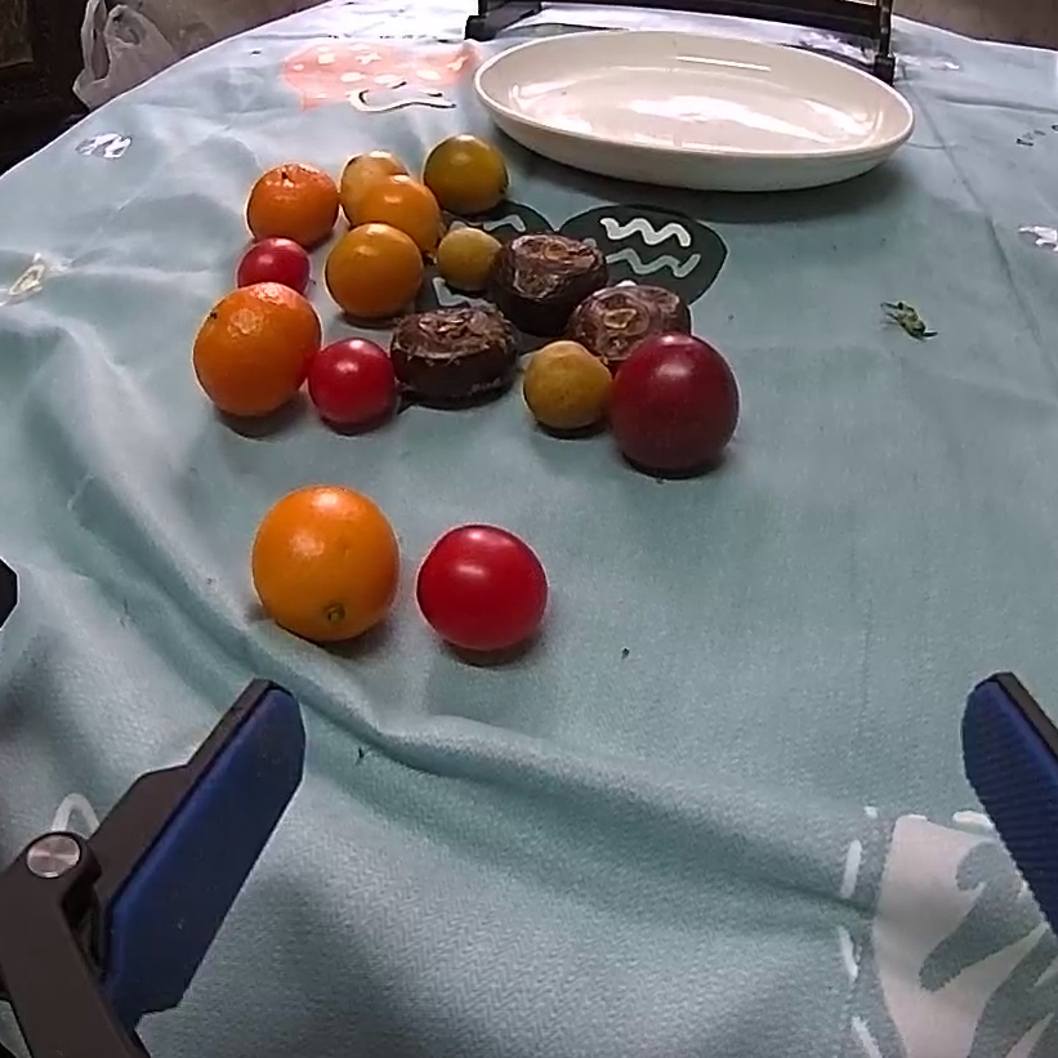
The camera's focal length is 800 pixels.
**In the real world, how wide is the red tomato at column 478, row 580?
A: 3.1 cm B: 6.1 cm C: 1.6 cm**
A

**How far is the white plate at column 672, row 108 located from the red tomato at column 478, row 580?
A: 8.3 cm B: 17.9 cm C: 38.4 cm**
C

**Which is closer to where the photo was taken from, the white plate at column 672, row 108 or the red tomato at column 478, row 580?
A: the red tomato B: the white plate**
A

